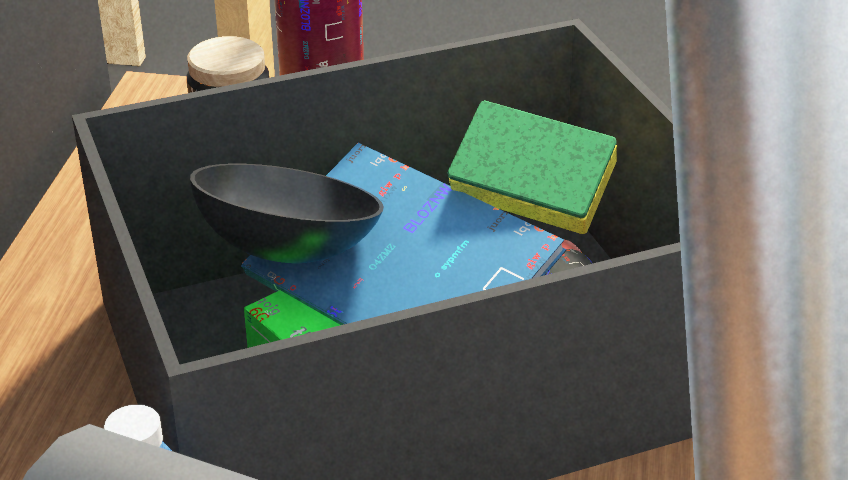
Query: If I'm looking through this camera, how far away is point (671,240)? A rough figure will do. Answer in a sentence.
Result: The distance from the camera to point (671,240) is 108 centimeters.
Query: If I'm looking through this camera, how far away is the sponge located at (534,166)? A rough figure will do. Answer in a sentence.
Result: The distance from the camera to the sponge located at (534,166) is 103 centimeters.
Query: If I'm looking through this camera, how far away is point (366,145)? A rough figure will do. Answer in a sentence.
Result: The distance from the camera to point (366,145) is 115 centimeters.
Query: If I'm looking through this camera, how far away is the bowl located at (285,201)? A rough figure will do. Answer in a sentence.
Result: The distance from the camera to the bowl located at (285,201) is 107 centimeters.
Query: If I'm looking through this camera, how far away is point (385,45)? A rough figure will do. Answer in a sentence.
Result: The distance from the camera to point (385,45) is 344 centimeters.
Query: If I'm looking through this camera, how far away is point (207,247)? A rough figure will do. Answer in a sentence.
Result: The distance from the camera to point (207,247) is 115 centimeters.
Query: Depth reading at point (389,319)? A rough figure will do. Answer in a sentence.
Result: The distance between the lens and point (389,319) is 86 centimeters.
